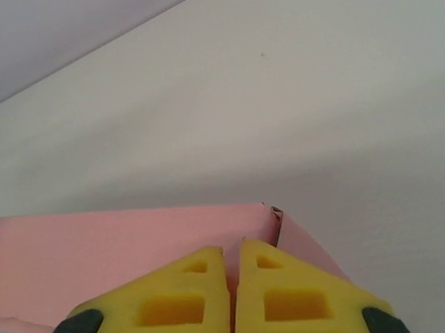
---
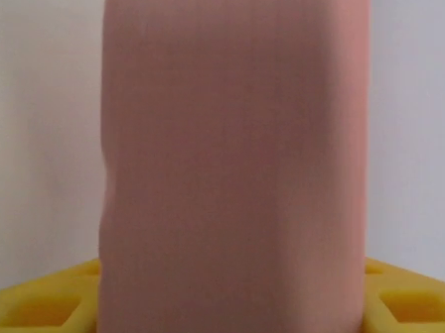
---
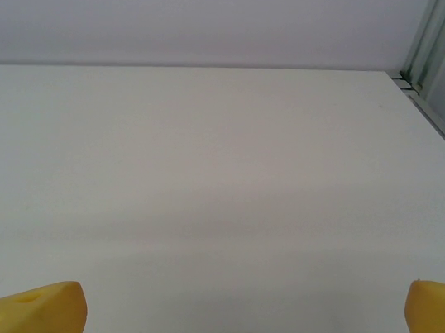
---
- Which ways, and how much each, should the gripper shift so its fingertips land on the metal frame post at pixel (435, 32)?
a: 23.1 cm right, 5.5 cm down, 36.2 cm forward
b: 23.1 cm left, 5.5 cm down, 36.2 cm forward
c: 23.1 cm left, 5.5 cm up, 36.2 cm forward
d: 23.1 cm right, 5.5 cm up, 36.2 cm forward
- d: 23.1 cm right, 5.5 cm up, 36.2 cm forward
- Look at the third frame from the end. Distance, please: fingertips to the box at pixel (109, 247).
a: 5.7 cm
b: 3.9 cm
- b: 3.9 cm
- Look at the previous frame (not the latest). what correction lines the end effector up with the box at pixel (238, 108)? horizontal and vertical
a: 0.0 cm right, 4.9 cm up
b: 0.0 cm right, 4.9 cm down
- a: 0.0 cm right, 4.9 cm up
